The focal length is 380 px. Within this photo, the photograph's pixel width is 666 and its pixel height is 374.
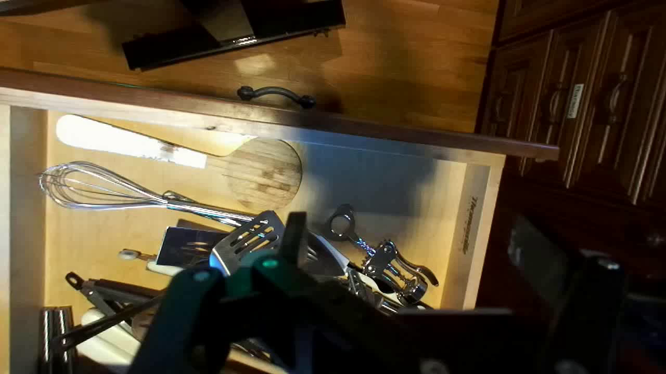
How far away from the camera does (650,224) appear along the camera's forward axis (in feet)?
2.069

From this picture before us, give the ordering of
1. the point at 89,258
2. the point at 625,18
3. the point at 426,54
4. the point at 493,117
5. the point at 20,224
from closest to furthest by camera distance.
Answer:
1. the point at 20,224
2. the point at 89,258
3. the point at 625,18
4. the point at 493,117
5. the point at 426,54

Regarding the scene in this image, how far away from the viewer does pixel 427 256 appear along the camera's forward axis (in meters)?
0.568

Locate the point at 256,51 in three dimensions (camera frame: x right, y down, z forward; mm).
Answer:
(-256, -447, 1239)

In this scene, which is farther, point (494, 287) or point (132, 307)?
point (494, 287)

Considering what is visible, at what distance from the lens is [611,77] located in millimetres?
737

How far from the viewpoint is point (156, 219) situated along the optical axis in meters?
0.498

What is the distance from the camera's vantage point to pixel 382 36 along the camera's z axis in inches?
49.82

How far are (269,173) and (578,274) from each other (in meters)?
0.436

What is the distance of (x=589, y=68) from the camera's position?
31.20 inches

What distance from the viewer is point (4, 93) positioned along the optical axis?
14.96 inches

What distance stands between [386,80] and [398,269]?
88.4cm

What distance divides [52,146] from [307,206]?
12.58 inches

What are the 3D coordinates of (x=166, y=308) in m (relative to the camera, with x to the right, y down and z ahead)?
(-0.042, 0.030, 0.095)

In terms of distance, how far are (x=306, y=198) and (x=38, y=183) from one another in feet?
1.057

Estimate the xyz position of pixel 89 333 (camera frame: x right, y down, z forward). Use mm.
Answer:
(-311, 183, 483)

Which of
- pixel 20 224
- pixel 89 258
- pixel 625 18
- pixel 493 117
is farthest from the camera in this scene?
pixel 493 117

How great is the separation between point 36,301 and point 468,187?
22.86 inches

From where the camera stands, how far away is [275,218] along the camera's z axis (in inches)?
20.27

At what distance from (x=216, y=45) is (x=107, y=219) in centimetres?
83.0

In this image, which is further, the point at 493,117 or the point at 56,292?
the point at 493,117

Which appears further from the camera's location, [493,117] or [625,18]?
[493,117]

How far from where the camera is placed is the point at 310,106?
1.540ft
